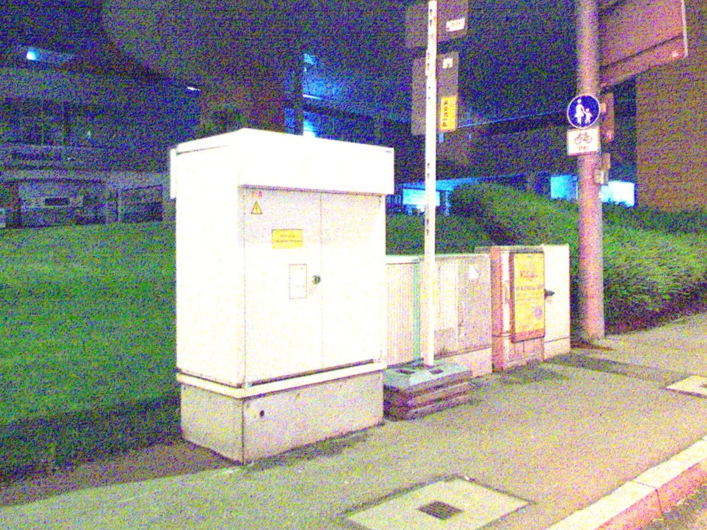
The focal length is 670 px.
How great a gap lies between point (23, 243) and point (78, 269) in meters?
3.13

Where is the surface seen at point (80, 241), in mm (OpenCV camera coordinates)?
(-4688, -388, 11162)

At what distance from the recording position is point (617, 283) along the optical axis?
923cm

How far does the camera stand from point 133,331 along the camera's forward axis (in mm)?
6259

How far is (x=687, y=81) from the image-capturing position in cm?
2538

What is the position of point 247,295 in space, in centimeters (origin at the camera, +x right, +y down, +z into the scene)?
(-62, 17, 389)

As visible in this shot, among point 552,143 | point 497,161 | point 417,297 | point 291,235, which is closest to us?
point 291,235

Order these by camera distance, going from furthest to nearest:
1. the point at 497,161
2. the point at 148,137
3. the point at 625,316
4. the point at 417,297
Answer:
the point at 148,137 → the point at 497,161 → the point at 625,316 → the point at 417,297

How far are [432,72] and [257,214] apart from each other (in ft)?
6.97

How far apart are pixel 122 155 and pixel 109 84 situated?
525 centimetres

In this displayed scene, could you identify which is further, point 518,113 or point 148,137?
point 518,113

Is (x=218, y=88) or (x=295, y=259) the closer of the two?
(x=295, y=259)

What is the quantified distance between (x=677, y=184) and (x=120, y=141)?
163 ft

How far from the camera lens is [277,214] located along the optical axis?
4.05 m

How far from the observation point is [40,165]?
46.9 meters

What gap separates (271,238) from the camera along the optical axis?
4.01 m

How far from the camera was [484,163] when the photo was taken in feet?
158

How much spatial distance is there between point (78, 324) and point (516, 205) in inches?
373

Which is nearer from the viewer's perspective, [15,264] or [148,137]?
[15,264]

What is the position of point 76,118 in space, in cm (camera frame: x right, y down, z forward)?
(-2503, -1270, 5793)

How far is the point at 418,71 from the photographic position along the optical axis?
537cm

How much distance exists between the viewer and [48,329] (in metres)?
5.84

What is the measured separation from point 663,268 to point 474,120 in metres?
52.4
